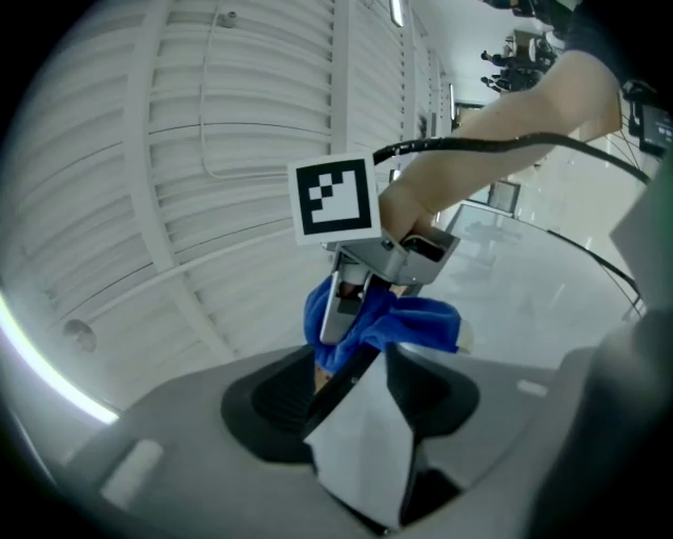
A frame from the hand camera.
range to the point at [417, 195]: 13 cm.
measured depth of the point at [326, 227]: 11 cm.
the point at [355, 218] depth: 10 cm.
the point at [300, 317] camera depth: 164 cm.
depth reading for the point at [274, 335]: 144 cm.
the point at [274, 335] / the point at [355, 218] distance: 166 cm.
d_depth(the point at [271, 306], the point at [220, 281]): 39 cm.
